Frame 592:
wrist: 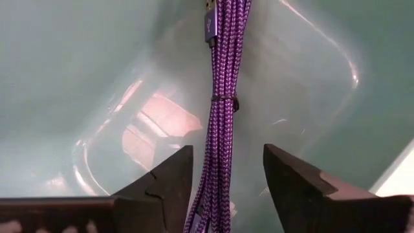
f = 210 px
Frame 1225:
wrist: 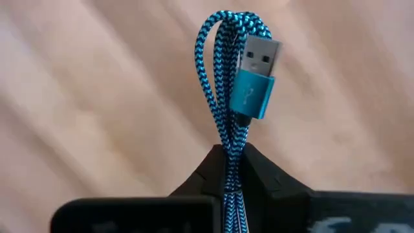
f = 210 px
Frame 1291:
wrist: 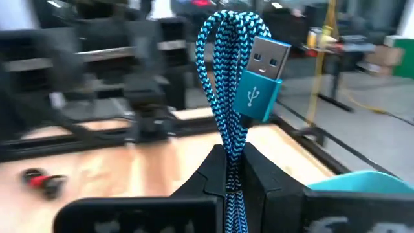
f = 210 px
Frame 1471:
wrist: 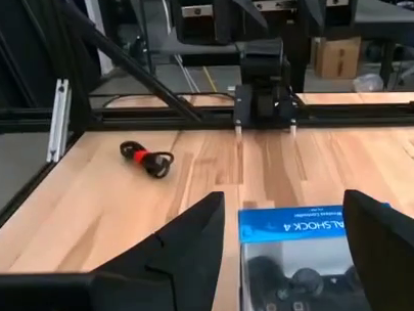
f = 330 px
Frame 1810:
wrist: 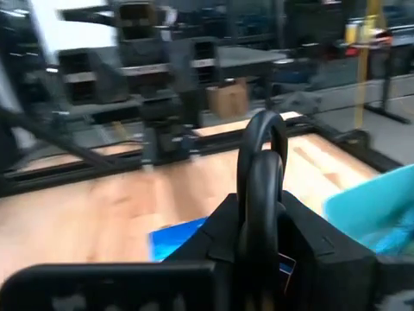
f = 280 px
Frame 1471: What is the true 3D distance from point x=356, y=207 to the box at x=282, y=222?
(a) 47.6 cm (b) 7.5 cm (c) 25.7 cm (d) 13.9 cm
c
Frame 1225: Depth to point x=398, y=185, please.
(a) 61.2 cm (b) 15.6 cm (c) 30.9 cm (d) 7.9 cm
b
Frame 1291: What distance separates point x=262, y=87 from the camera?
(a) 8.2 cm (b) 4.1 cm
a
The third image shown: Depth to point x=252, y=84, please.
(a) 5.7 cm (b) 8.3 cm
b
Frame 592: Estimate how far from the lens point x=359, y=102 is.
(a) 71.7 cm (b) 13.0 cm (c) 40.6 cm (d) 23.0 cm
b
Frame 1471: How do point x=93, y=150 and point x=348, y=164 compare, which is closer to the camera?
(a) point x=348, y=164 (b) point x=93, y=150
a
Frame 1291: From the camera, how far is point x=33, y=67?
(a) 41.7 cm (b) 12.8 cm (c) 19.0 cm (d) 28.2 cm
c
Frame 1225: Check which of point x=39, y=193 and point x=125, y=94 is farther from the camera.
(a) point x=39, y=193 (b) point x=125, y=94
a
